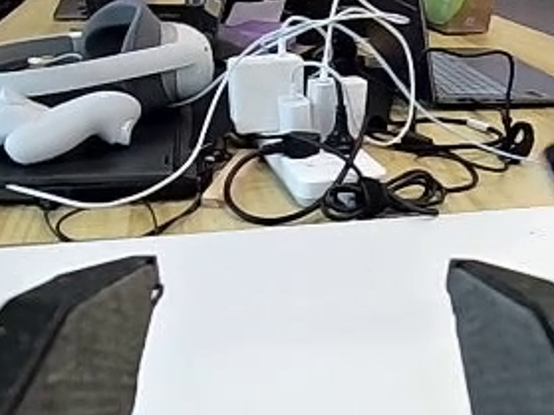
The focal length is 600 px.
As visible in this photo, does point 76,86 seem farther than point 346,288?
Yes

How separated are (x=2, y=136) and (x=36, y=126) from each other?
0.03 metres

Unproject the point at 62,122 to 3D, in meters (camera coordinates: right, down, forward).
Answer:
(-0.192, -0.075, 0.561)

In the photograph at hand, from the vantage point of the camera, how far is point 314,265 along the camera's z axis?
446mm

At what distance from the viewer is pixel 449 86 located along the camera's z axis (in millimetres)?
876

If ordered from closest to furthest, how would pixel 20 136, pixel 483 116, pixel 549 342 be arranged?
1. pixel 549 342
2. pixel 20 136
3. pixel 483 116

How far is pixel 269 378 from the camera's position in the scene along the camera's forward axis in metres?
0.34

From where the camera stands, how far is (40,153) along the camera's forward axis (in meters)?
0.55

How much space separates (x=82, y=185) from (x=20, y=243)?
0.255 feet

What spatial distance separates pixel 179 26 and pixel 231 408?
51.3cm

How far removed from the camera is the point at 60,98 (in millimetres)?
607

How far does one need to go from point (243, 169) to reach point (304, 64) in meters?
0.12

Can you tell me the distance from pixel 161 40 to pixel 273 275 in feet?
1.15

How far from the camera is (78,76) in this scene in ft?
1.98

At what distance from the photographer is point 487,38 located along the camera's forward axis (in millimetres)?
1261

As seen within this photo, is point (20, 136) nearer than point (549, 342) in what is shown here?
No

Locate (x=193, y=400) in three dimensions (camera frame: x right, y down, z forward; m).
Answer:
(-0.045, 0.104, 0.320)

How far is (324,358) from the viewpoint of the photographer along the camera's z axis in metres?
0.35

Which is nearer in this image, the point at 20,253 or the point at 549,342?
the point at 549,342

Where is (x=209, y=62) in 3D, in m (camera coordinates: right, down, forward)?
(-0.076, -0.163, 0.704)

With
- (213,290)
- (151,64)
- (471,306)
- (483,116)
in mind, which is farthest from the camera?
(483,116)

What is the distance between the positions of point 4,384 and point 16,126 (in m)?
0.54

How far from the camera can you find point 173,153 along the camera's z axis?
0.60 metres
